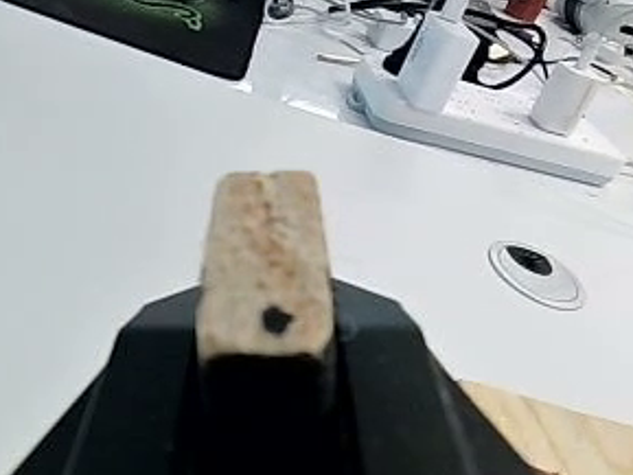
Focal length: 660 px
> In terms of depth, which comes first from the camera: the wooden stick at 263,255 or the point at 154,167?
the wooden stick at 263,255
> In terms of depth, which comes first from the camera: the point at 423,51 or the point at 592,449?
the point at 592,449
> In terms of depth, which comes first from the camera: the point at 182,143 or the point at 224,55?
the point at 182,143
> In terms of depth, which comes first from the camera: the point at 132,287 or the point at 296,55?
the point at 132,287
